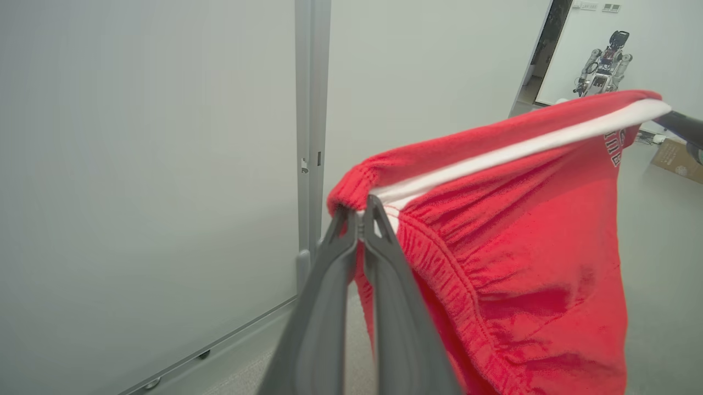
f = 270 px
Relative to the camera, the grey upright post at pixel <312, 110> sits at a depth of 542 millimeters.
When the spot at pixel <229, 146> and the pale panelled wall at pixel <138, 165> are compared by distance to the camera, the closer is the pale panelled wall at pixel <138, 165>.
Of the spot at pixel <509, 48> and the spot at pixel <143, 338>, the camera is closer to the spot at pixel <143, 338>.
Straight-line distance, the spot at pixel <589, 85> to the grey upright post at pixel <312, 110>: 3722 millimeters.
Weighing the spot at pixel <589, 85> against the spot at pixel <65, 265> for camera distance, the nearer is the spot at pixel <65, 265>.
